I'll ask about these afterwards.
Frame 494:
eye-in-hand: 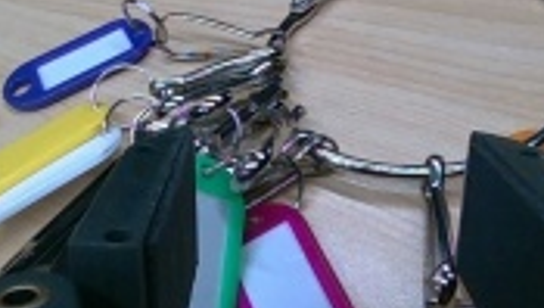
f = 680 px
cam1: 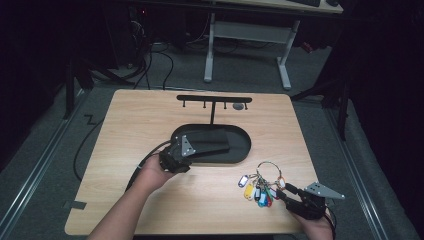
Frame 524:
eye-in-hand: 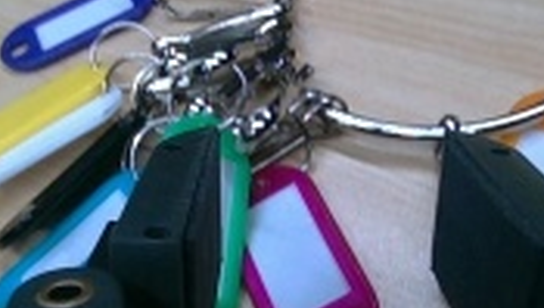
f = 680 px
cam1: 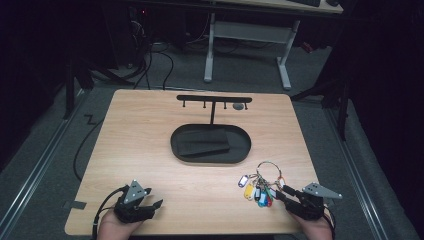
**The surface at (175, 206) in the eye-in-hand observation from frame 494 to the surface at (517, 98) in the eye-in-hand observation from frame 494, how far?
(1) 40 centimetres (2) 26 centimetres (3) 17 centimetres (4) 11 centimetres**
(4) 11 centimetres

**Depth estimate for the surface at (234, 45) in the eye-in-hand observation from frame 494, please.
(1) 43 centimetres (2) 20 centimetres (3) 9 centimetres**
(2) 20 centimetres

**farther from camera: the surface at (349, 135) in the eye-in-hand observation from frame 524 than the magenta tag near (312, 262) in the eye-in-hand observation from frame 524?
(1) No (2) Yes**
(2) Yes

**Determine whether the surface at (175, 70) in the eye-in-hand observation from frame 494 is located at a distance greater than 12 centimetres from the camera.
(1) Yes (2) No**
(1) Yes

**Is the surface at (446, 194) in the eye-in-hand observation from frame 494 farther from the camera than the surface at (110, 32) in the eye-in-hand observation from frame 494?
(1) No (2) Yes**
(1) No

